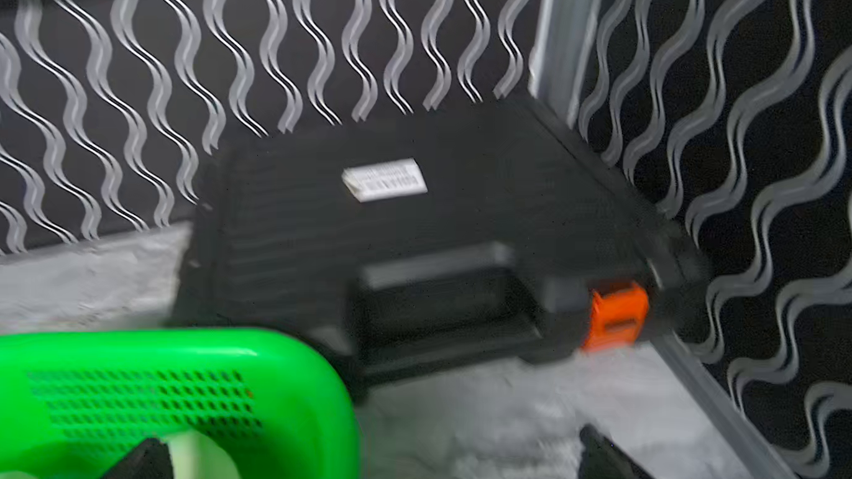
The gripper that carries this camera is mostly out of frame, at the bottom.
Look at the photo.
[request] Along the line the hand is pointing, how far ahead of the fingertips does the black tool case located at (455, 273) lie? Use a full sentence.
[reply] Ignoring sideways offset, the black tool case is ahead of the fingertips along the approach axis by 19.2 cm.
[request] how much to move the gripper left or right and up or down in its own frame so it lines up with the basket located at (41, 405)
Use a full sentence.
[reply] The alignment correction needed for the basket located at (41, 405) in the tool frame is 21.1 cm to the left and 12.1 cm down.
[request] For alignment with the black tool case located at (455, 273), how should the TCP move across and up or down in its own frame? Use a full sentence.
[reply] The alignment correction needed for the black tool case located at (455, 273) in the tool frame is 5.3 cm to the right and 7.4 cm down.
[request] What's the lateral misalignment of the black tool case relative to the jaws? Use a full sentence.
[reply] Centering the tool tip on the black tool case calls for a sideways translation of 5.3 cm to the right.
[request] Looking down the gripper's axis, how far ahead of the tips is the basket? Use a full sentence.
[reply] Depth-wise, along the approach, the basket lies in front of the fingers by 12.1 cm.
